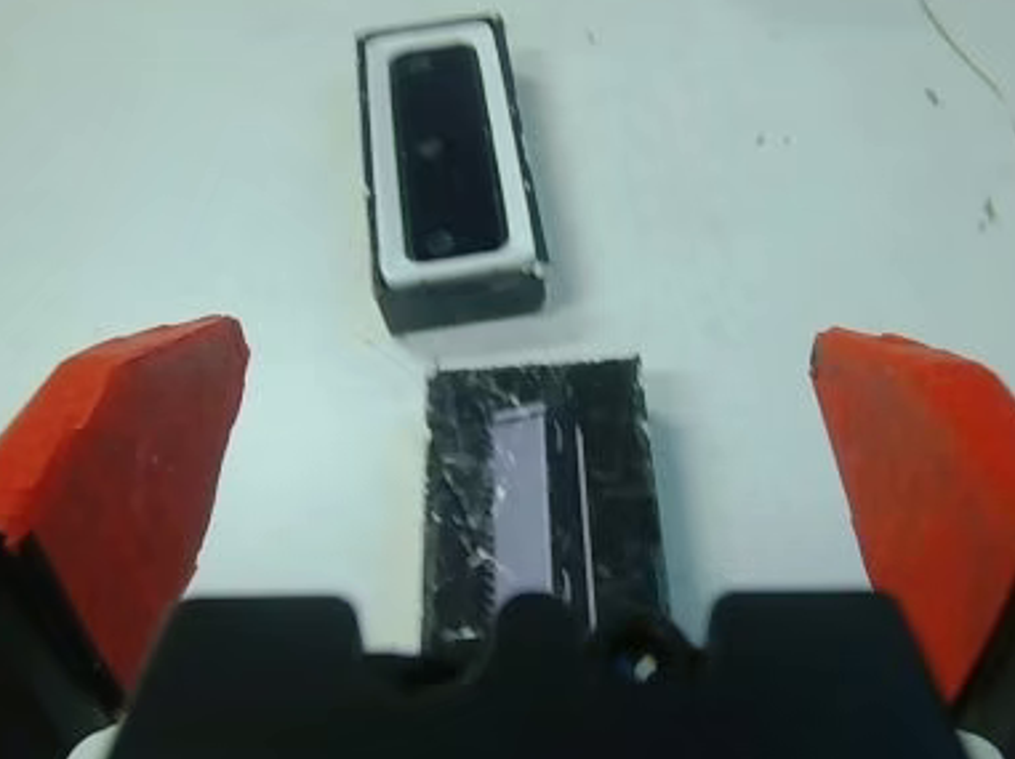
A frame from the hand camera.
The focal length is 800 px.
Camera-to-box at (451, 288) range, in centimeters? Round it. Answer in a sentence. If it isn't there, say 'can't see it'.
It's about 24 centimetres away.

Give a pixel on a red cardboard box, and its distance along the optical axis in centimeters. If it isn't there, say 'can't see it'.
can't see it

